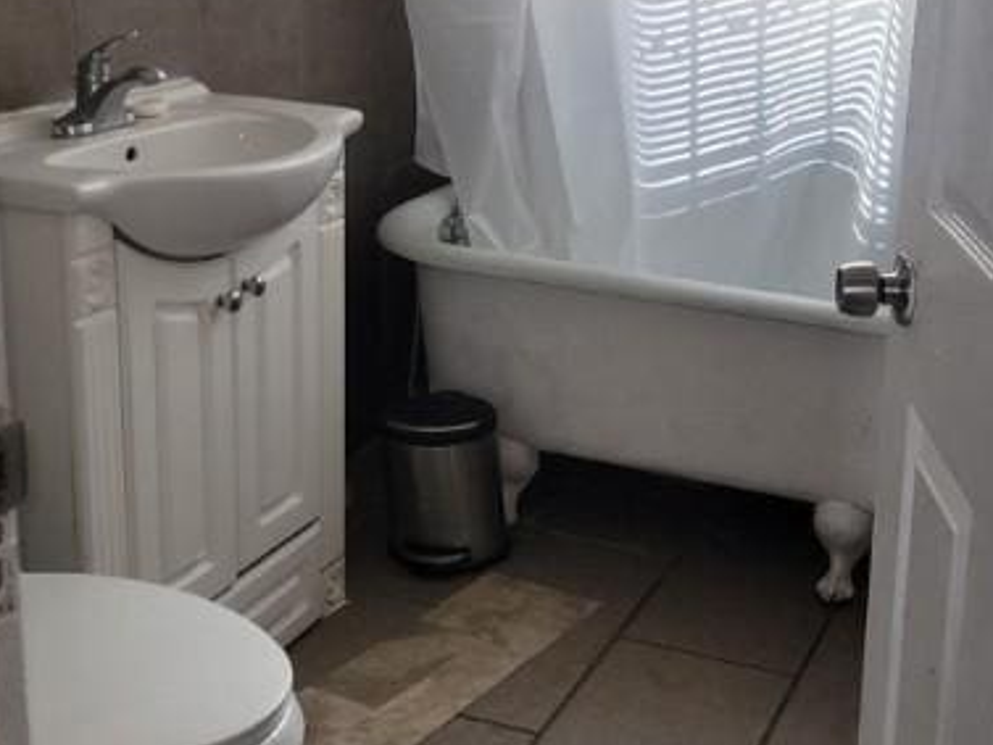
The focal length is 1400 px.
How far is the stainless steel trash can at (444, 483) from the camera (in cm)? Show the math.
Edges: (435, 391), (451, 575)
True size ≈ 35.5 cm
Size in the image = sqrt((451 - 435)^2 + (575 - 391)^2) = 185 px
Distance = focal length * true size / size in the image = 1400 * 35.5 / 185 = 268.6 cm
